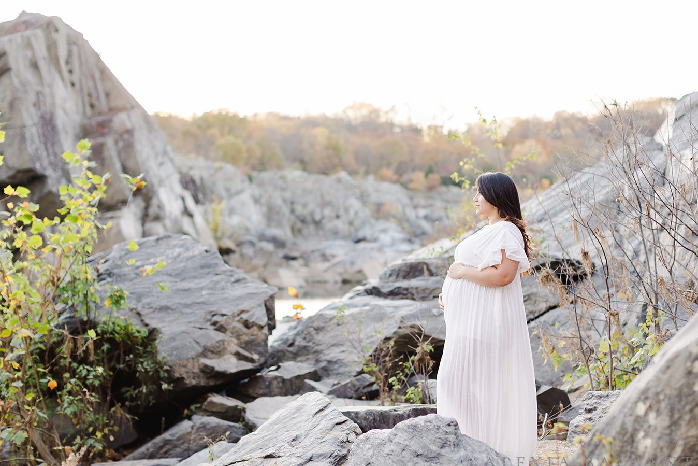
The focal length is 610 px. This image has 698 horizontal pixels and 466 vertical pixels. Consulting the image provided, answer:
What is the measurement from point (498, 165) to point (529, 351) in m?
5.31

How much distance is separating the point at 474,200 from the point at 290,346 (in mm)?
5058

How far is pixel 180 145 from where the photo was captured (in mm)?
58494

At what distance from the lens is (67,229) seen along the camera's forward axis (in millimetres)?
5251

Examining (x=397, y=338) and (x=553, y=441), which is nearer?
(x=553, y=441)

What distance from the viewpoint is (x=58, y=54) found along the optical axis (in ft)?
70.1

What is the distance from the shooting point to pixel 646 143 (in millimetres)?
5787

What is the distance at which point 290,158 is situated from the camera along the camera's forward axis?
6719 cm

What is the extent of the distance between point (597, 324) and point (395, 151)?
60.5 m

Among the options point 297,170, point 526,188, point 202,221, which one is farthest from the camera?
point 297,170

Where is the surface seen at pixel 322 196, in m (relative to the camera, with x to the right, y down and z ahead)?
(-2.18, -3.02, 51.12)

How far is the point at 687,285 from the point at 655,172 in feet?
3.16

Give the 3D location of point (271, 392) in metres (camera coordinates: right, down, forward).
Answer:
(-0.93, 1.91, 7.29)

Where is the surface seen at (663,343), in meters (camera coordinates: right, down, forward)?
(2.23, 0.79, 4.27)

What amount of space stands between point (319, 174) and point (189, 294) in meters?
54.5

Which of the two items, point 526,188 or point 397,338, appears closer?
point 397,338

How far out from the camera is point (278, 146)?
64.3m

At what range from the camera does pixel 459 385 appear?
3595mm

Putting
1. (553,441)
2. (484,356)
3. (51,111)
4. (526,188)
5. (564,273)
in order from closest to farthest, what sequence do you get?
(484,356) → (553,441) → (564,273) → (526,188) → (51,111)

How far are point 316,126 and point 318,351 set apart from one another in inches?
2794

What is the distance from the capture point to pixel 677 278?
4.84 metres

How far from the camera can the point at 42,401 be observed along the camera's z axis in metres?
5.67

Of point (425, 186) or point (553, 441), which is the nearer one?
point (553, 441)
